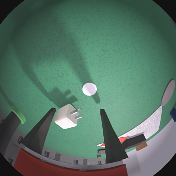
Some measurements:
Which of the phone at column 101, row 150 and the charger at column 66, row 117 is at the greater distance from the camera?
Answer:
the phone
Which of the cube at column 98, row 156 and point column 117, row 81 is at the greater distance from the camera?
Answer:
the cube at column 98, row 156
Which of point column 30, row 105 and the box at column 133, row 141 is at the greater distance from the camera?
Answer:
the box at column 133, row 141
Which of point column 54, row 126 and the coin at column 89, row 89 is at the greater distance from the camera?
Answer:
point column 54, row 126
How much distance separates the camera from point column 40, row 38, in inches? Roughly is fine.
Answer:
3 in
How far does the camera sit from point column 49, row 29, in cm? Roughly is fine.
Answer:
7 cm
